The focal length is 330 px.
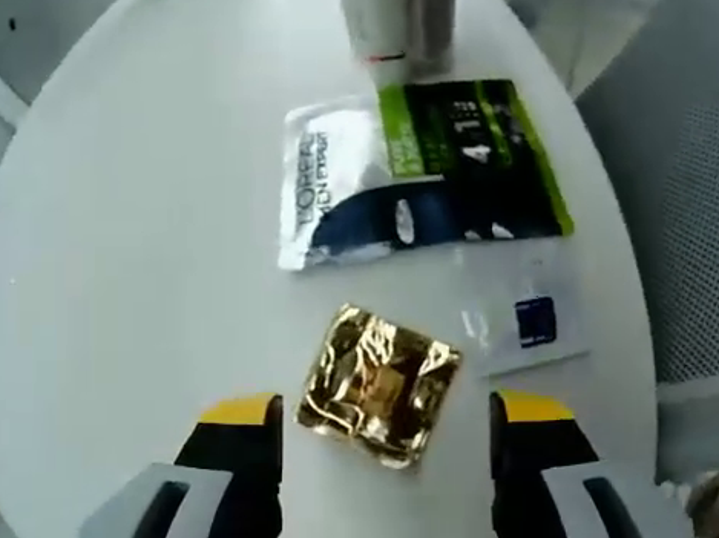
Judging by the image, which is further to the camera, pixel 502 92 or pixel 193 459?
pixel 502 92

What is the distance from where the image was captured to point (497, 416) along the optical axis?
8.9 centimetres

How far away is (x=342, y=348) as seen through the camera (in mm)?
152

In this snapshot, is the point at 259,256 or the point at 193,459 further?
the point at 259,256

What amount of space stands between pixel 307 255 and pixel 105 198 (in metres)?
0.216

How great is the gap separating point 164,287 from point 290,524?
6.19 inches

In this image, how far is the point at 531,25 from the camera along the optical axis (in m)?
0.229

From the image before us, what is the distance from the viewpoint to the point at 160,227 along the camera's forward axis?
7.67 inches

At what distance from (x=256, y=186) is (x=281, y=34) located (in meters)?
0.181

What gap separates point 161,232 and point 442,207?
18.2cm

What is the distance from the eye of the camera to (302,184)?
0.597 feet

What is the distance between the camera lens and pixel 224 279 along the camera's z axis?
0.174m

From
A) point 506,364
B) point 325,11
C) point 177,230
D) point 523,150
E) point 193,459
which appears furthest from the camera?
point 325,11

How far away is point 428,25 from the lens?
0.152 m

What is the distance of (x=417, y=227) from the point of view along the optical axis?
0.528ft

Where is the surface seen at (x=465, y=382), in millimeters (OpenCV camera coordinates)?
(48, 53, 138)

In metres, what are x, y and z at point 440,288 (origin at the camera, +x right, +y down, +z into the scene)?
(0.039, 0.010, 0.153)

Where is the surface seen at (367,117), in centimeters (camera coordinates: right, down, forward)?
(0.4, -9.6, 19.0)

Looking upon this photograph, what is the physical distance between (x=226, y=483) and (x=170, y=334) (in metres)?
0.137

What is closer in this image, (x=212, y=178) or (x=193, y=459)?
(x=193, y=459)

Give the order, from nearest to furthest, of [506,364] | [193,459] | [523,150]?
1. [193,459]
2. [506,364]
3. [523,150]

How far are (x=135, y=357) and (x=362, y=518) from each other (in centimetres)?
16.5

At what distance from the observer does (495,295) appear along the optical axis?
0.147 meters
